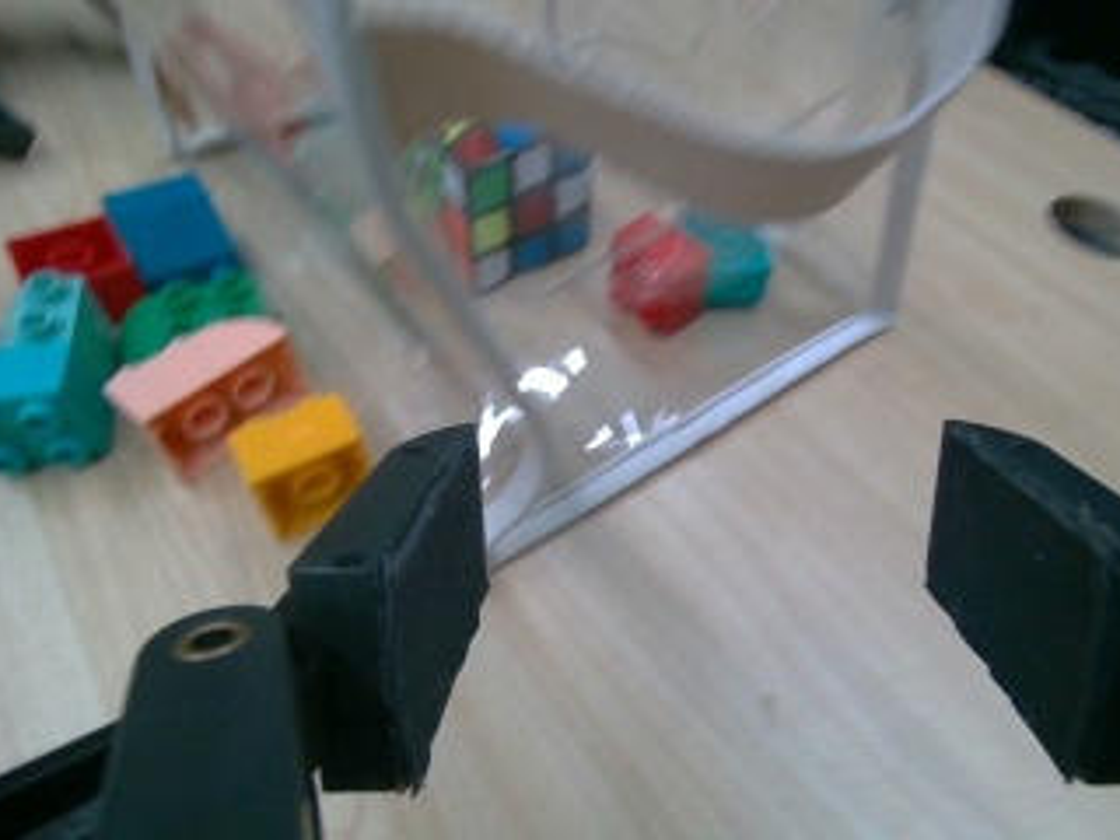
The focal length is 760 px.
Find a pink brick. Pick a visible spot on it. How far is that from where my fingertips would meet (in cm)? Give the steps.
Where the fingertips would meet: at (703, 464), depth ≈ 11.2 cm
Pink brick: at (208, 386), depth ≈ 22.2 cm
Forward = object depth - fingertip depth = 22.2 - 11.2 = 11.0 cm
Right of the fingertips ≈ -13.6 cm
Down from the fingertips ≈ -1.6 cm
Straight-line distance = √(forward² + right² + down²) = √(11.0² + (-13.6)² + (-1.6)²) = 17.6 cm
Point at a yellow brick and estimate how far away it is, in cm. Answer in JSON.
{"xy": [302, 460], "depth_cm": 20.4}
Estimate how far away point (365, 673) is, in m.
0.07
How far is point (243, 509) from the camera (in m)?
0.23
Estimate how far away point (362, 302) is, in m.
0.28
